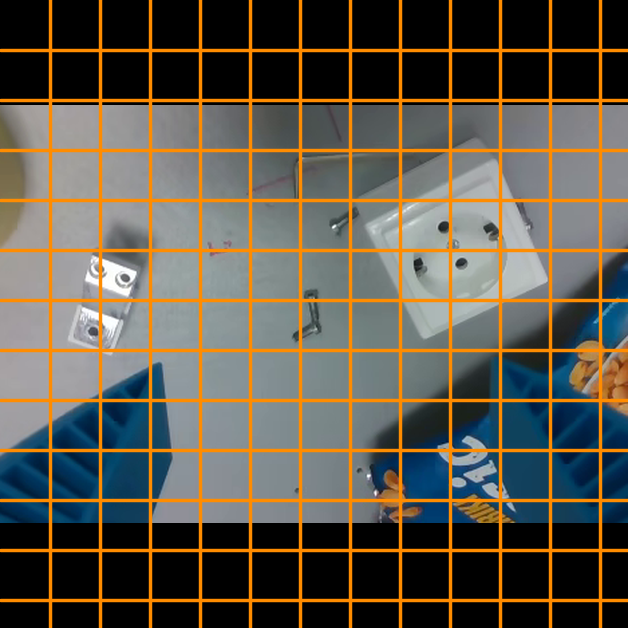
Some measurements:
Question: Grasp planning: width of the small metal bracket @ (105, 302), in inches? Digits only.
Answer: 0.9

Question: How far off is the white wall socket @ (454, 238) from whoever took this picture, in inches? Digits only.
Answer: 14.4

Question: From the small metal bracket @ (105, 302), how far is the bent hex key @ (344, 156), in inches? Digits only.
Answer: 5.2

